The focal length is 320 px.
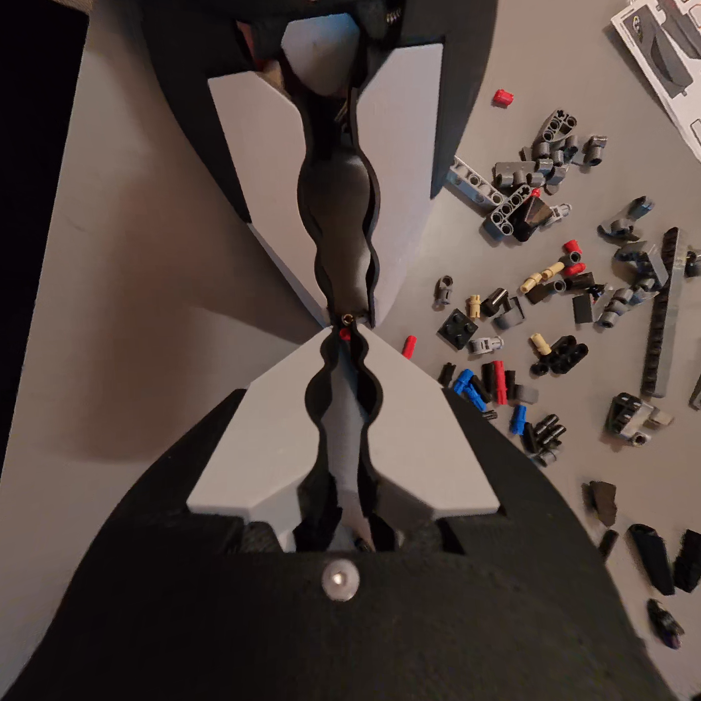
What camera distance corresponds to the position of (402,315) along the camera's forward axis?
0.567 ft

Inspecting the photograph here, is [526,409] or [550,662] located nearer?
[550,662]

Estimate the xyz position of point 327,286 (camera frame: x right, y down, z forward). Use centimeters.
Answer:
(-1.1, -2.9, 14.5)

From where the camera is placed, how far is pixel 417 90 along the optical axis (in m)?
0.10

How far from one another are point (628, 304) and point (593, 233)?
4.7 centimetres

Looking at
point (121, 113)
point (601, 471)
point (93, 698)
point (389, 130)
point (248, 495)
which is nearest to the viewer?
point (93, 698)

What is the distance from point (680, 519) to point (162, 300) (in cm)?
30.8

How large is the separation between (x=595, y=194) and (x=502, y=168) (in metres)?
0.06

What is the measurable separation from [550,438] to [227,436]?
169 mm

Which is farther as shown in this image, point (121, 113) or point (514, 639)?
point (121, 113)

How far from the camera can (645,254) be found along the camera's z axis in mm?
185

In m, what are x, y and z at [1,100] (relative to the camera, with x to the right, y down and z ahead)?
(-0.229, -0.163, 0.208)

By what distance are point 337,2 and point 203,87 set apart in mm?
42

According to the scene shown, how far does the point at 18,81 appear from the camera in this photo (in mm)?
214

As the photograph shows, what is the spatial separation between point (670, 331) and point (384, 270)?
0.18 metres

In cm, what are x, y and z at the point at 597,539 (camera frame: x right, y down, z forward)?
(13.6, 10.5, 17.9)

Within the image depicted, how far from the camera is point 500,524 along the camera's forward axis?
61mm

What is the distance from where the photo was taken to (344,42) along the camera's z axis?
105mm

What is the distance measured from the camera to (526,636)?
0.04m

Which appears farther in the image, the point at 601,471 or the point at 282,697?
the point at 601,471

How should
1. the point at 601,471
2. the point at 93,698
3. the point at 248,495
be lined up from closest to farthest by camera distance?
1. the point at 93,698
2. the point at 248,495
3. the point at 601,471

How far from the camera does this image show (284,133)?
3.98 inches

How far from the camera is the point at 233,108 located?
0.10 meters
